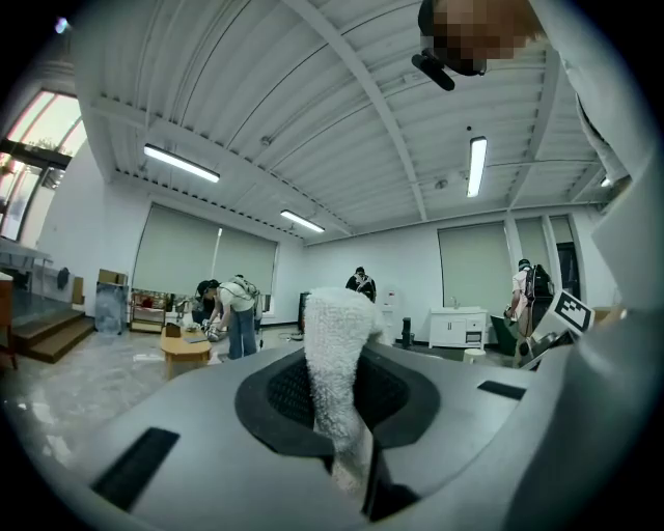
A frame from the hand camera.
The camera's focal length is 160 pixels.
Camera-to-point at (400, 180) range?
The point at (400, 180) is at a depth of 2.50 m.

How far does the point at (424, 143) lie from the point of view of this shot?
Seen from the camera, the point at (424, 143) lies at a depth of 1.66 m.

How far away does the point at (454, 284) sit from the point where this was shot?
The point at (454, 284) appears at a camera distance of 3.15 m.

How far is the point at (281, 248) from the point at (424, 143)?
The real-world distance between the point at (281, 248) and the point at (424, 143) is approximately 4.76 m.

What's the z-distance of the point at (404, 163) from the camera?
The z-distance from the camera to the point at (404, 163) is 1.90 m.

